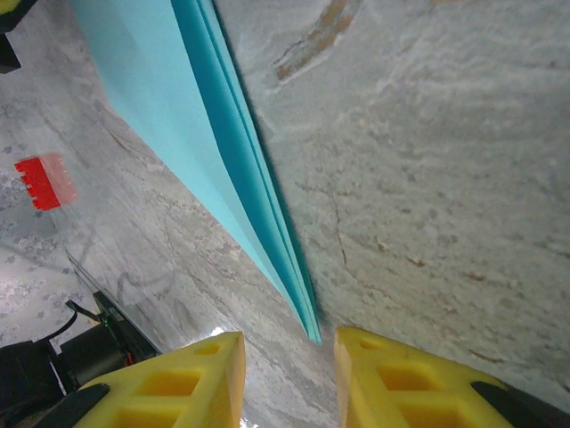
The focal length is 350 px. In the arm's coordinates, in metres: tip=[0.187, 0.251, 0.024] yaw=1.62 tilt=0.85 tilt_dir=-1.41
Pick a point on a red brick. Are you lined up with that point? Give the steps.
Red brick: at (44, 181)
Going straight down, the gripper lands at: (314, 327)
Error right in the image: about -0.437 m
Error up in the image: about -0.090 m (as if seen from straight overhead; perspective puts the point's pixel above the landing spot)
Image right, in the arm's axes = (cos(yaw), sin(yaw)) = (cos(1.62), sin(1.62)) = (-0.049, 0.999)
Image up, in the arm's axes = (-sin(yaw), cos(yaw)) = (-0.999, -0.049)
Move = error right * image right + error up * image up = -0.437 * (-0.049, 0.999) + (-0.090) * (-0.999, -0.049) = (0.111, -0.432) m
New position = tip + move = (0.187, 0.251) + (0.111, -0.432) = (0.298, -0.181) m
Distance to move = sqrt(0.111^2 + (-0.432)^2) = 0.446 m
Lined up (within 0.02 m)? 0.446 >= 0.02, so no
